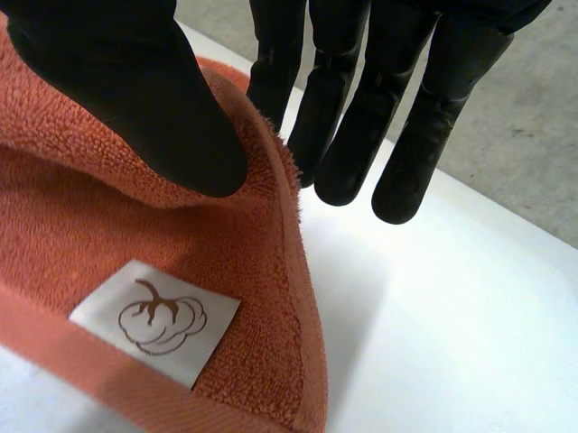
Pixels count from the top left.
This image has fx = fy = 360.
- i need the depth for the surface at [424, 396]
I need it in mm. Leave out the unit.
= 259
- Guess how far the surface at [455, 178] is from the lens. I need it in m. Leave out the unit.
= 0.596
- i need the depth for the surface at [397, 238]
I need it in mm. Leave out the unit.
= 406
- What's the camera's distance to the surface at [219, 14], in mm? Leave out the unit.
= 706
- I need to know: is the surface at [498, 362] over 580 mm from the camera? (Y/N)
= N
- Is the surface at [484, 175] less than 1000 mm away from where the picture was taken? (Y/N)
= Y
